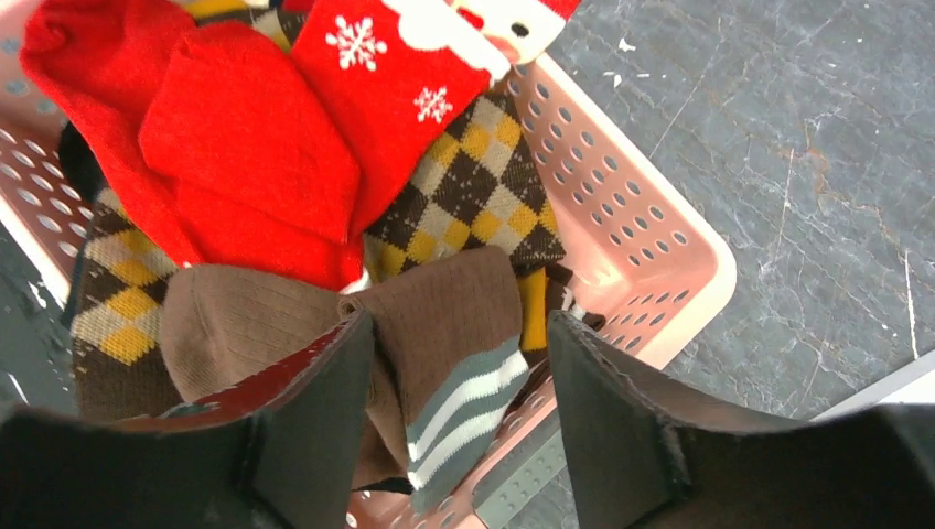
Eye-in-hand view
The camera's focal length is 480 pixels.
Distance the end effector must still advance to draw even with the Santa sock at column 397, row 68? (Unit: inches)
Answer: 3.7 in
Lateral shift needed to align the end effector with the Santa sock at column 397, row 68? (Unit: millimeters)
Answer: 25 mm left
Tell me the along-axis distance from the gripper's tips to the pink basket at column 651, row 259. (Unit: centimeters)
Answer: 7.0 cm
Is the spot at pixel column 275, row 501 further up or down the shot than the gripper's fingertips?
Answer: down
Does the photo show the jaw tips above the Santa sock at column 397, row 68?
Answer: no
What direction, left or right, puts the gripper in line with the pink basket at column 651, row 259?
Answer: right
